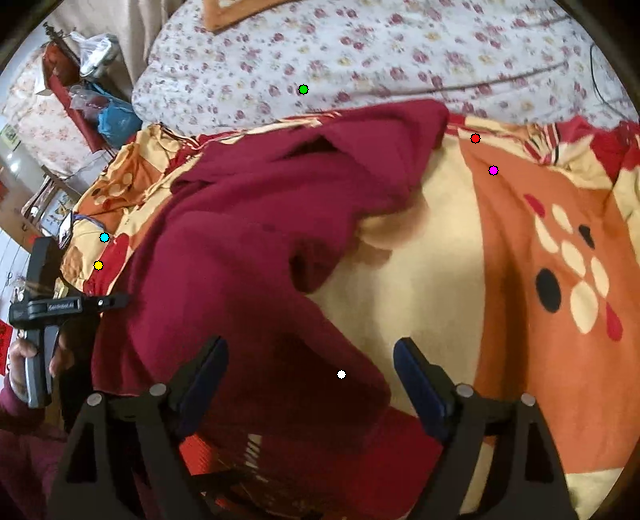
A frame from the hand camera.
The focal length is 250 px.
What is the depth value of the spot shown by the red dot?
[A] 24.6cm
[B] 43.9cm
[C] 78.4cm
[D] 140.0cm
A
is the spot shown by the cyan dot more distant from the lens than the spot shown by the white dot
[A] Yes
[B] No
A
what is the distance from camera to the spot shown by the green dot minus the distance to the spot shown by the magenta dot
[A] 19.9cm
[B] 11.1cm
A
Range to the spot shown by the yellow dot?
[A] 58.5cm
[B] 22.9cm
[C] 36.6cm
C
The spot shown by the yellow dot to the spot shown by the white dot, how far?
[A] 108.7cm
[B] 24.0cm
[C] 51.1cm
C
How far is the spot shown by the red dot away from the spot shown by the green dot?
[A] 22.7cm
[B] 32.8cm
B
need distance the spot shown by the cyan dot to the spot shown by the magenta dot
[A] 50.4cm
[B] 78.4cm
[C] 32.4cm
B
